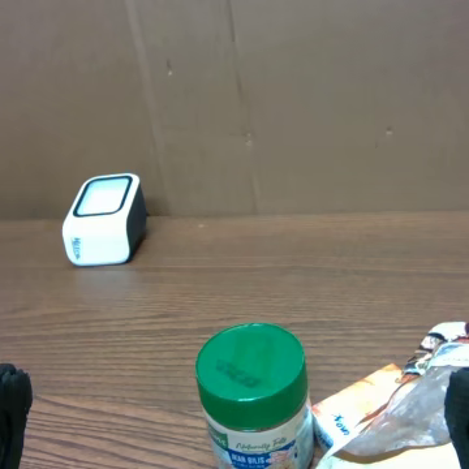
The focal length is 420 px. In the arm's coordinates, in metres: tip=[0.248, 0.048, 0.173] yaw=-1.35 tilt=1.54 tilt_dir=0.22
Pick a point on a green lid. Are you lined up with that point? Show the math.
Green lid: pixel (252, 373)
Going straight down, the gripper lands: below the image
Error right in the image ≈ -0.010 m
Error up in the image ≈ 0.112 m
Image right, in the arm's axes = (cos(yaw), sin(yaw)) = (cos(-1.35), sin(-1.35)) = (0.219, -0.976)
Image up, in the arm's axes = (-sin(yaw), cos(yaw)) = (0.976, 0.219)
Move = error right × image right + error up × image up = -0.010 × (0.219, -0.976) + 0.112 × (0.976, 0.219) = (0.107, 0.034) m
New position = tip + move = (0.248, 0.048) + (0.107, 0.034) = (0.355, 0.082) m
Length of the move = √(0.107² + 0.034²) = 0.112 m
Lined up (within 0.02 m)? 0.112 ≥ 0.02, so no
